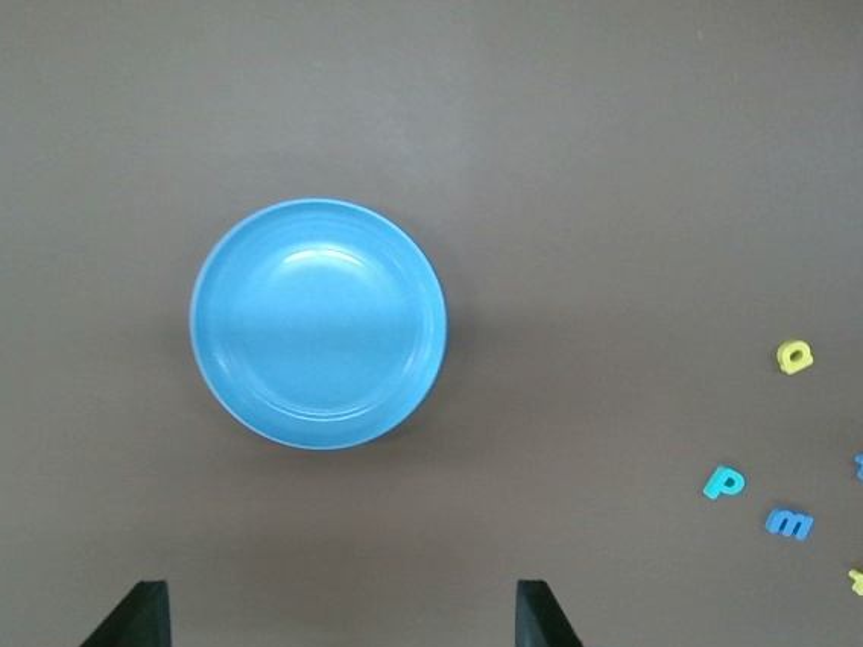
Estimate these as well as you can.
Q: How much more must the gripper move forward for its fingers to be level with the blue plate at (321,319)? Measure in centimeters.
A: About 31.7 centimeters.
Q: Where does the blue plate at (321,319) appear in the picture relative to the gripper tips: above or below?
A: Above.
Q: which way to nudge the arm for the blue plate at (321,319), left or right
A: Left.
